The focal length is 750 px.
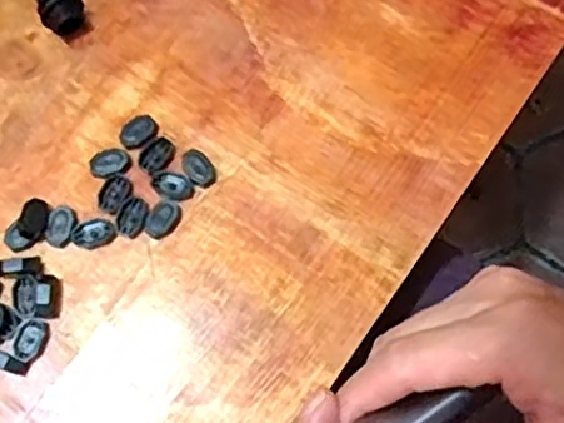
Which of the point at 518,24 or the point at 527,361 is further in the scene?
the point at 518,24

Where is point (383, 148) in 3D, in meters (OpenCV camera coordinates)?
(0.057, -0.035, 0.424)

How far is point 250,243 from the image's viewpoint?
40.6 cm

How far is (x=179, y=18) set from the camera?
0.444 meters

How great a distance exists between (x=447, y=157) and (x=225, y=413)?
0.185 m

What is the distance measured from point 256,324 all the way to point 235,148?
0.326ft

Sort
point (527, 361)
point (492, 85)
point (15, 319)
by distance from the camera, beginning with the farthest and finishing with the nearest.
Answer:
point (492, 85) > point (15, 319) > point (527, 361)

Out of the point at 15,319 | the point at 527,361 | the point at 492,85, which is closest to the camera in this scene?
the point at 527,361

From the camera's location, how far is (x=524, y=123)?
112.8 centimetres

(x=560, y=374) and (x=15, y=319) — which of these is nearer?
(x=560, y=374)

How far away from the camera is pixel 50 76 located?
431 mm

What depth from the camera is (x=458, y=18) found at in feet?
1.475

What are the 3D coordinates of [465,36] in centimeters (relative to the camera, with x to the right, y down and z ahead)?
(10.8, -10.3, 44.7)

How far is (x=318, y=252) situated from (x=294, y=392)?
74 mm

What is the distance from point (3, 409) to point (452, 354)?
0.236m

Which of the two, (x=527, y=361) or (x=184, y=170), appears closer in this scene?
(x=527, y=361)

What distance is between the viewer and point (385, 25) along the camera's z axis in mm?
447

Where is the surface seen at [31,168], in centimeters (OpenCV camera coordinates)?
(-13.8, -2.4, 41.3)

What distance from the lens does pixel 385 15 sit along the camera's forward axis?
449 mm

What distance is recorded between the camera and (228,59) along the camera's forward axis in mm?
439

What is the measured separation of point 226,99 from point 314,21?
71mm

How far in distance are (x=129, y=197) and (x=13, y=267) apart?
0.231 feet

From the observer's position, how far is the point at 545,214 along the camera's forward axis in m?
1.094
